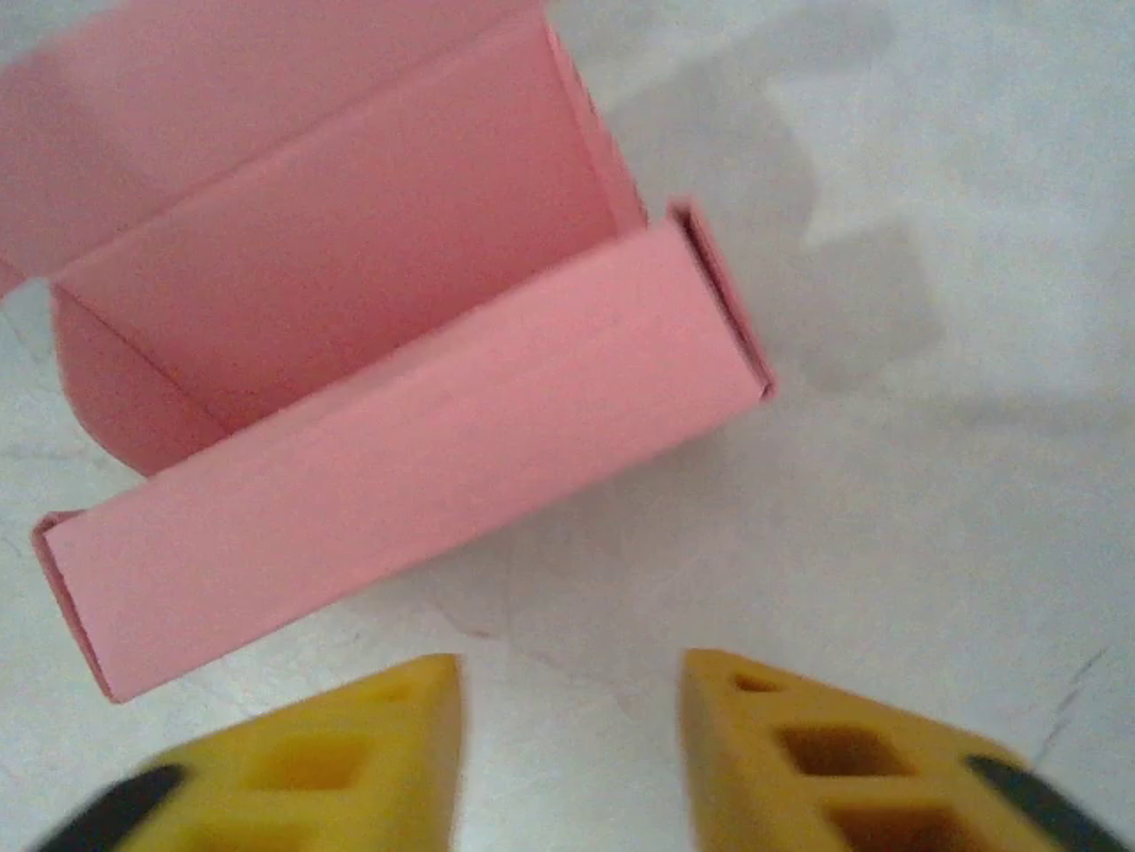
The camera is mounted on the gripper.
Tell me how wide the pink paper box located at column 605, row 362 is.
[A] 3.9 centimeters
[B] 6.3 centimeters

[A]

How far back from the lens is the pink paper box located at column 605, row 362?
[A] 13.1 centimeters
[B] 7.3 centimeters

[A]

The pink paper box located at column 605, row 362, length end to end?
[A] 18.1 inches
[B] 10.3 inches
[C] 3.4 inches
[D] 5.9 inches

[D]

